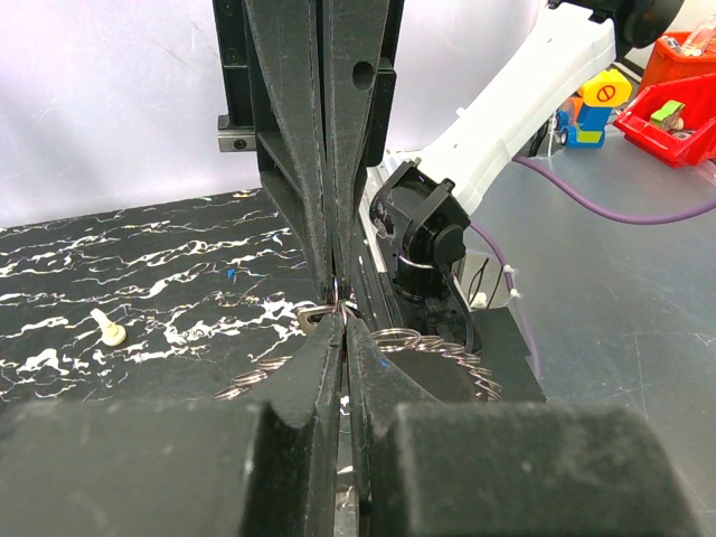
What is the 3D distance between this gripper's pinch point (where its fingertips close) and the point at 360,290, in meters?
0.369

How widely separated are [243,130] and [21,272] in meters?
0.533

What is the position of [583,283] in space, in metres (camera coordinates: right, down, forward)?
(0.271, 0.013, 0.506)

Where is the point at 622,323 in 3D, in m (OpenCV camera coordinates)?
(0.291, 0.055, 0.463)

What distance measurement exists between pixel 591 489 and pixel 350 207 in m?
0.136

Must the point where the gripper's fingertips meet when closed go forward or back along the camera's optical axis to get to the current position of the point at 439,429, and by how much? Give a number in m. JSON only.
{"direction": "back", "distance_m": 0.113}

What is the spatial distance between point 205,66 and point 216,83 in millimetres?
24

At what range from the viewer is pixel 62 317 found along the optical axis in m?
0.510

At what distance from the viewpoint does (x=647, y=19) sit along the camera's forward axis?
360 mm

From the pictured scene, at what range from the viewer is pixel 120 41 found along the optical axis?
516mm

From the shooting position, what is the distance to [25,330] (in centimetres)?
49.9

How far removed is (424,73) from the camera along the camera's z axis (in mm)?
635

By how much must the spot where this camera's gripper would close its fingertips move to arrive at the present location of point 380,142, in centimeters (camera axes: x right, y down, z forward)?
(1.7, -8.0, 6.0)

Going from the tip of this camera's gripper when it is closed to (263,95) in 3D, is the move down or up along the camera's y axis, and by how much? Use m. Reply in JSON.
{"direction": "up", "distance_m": 0.088}

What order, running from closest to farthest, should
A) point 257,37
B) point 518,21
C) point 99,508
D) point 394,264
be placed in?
point 99,508 < point 257,37 < point 394,264 < point 518,21

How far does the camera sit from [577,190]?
0.623 metres

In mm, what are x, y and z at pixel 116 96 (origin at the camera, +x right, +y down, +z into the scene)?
(-302, -227, 562)

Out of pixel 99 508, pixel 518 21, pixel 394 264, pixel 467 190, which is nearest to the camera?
pixel 99 508

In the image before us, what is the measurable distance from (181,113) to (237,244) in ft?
0.648

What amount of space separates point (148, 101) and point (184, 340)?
326 mm

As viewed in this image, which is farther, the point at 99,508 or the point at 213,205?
the point at 213,205

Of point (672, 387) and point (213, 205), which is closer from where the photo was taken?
point (672, 387)

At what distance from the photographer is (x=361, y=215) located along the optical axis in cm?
61.1

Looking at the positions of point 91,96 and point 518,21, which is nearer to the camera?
point 91,96

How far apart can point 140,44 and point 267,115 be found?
457mm

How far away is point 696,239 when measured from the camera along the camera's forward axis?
544 mm

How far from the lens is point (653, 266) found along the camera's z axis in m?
0.518
